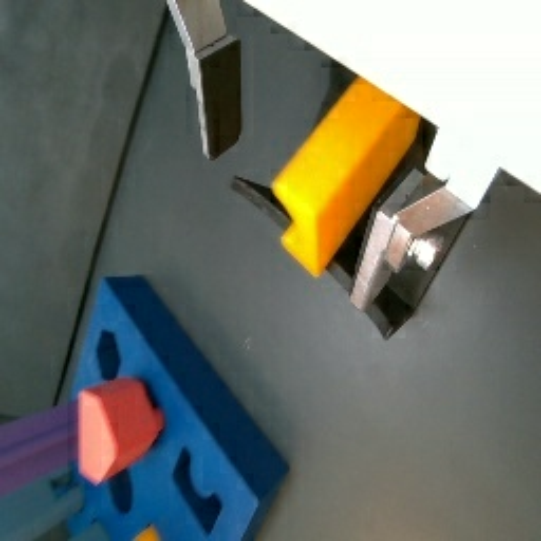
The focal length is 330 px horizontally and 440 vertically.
Depth reading at point (20, 56)? (in centimetres)
=> That's 33.6 cm.
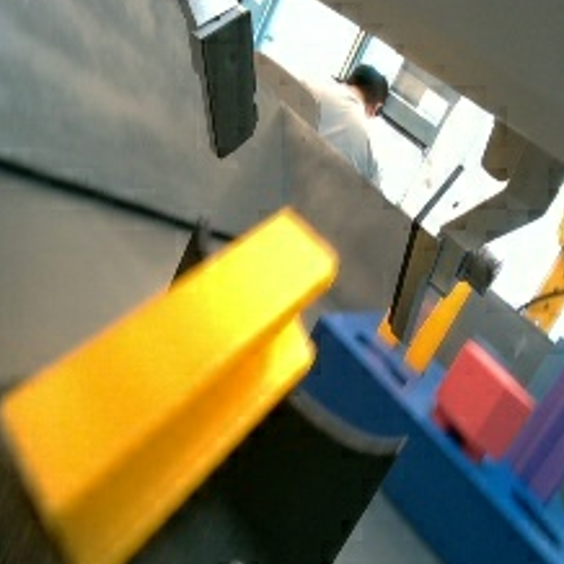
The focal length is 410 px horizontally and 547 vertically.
Depth reading at point (309, 37)? (in centimetres)
=> That's 320.2 cm.
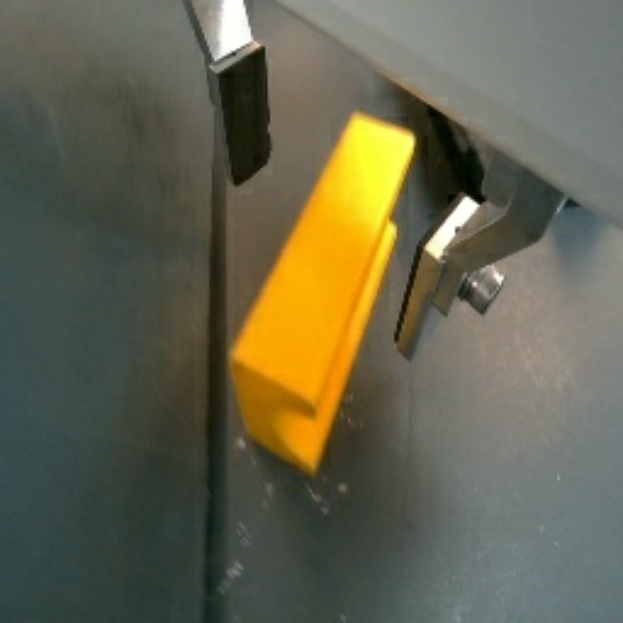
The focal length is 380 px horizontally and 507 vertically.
Depth reading at point (76, 59)? (in centimetres)
=> That's 16.1 cm.
